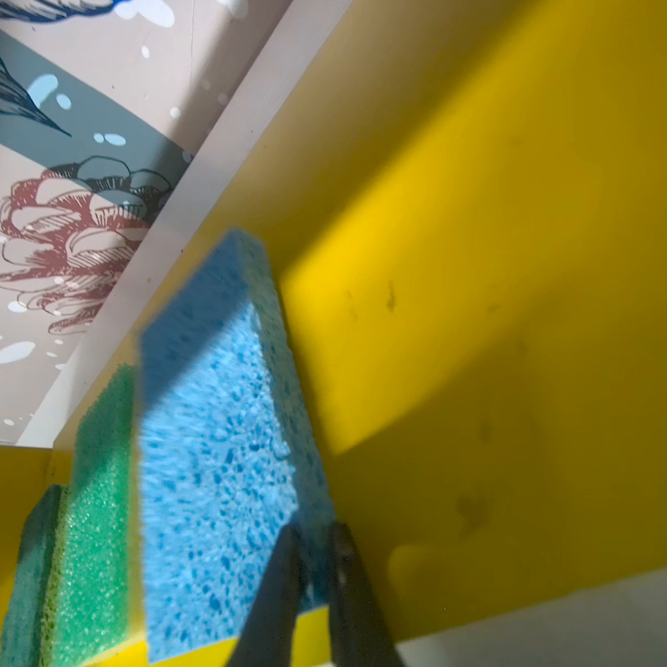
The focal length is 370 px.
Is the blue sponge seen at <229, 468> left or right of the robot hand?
left
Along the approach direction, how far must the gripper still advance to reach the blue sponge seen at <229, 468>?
about 0.020 m
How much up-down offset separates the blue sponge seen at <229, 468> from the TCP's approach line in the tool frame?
0.004 m up
